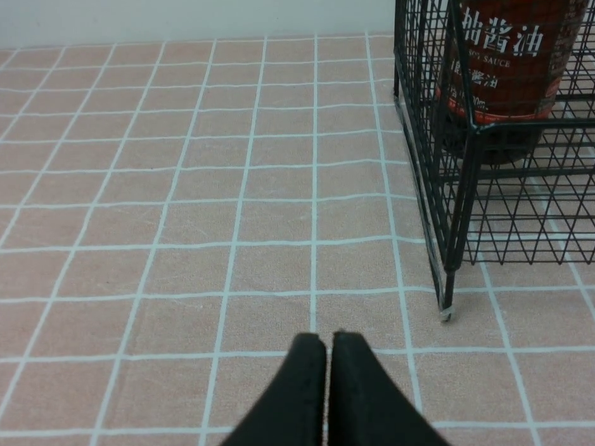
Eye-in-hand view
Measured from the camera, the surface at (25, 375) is 284 mm away.
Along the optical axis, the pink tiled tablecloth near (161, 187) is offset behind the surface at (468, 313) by 96 mm.
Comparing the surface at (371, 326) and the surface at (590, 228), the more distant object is the surface at (590, 228).
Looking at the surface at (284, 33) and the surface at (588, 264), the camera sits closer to the surface at (588, 264).
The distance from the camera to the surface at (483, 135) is 215 mm.
